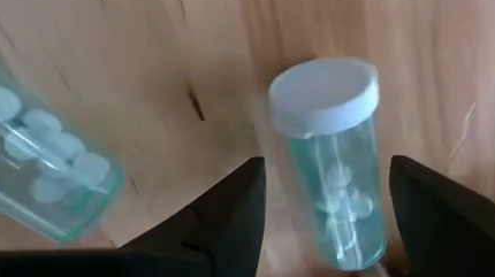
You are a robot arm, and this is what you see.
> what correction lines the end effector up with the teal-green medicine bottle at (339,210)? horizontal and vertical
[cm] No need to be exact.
0 cm right, 1 cm down
